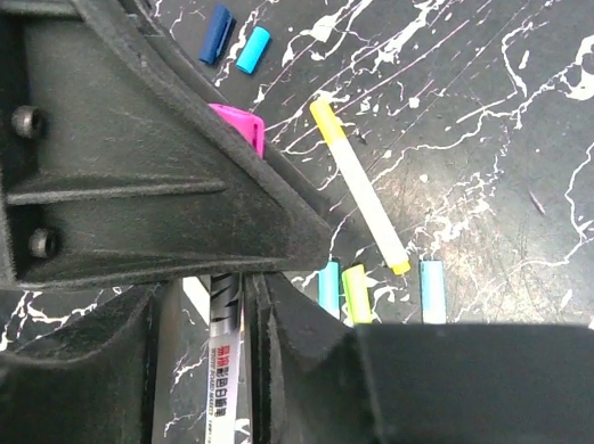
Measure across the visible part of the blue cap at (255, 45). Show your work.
True size ~ 3.2 cm
Opposite edges: (243, 71), (264, 29)
Size in pixels = sqrt((264 - 243)**2 + (71 - 29)**2) = 47 px
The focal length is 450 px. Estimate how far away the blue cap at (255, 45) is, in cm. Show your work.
Depth = focal length * true size / size in pixels = 450 * 3.2 / 47 = 30.6 cm
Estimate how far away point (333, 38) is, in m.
0.301
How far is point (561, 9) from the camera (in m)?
0.257
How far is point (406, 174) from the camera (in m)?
0.282
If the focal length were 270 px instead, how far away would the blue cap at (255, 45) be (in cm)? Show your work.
Depth = focal length * true size / size in pixels = 270 * 3.2 / 47 = 18.4 cm
